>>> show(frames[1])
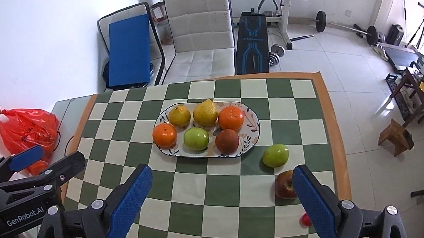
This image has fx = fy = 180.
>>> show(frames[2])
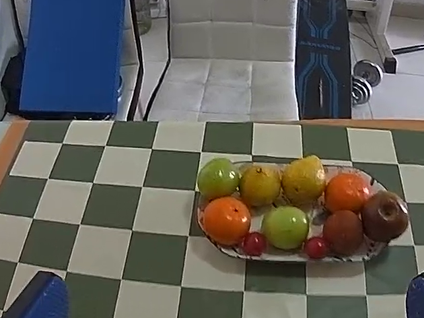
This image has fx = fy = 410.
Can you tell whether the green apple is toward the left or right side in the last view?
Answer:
Right.
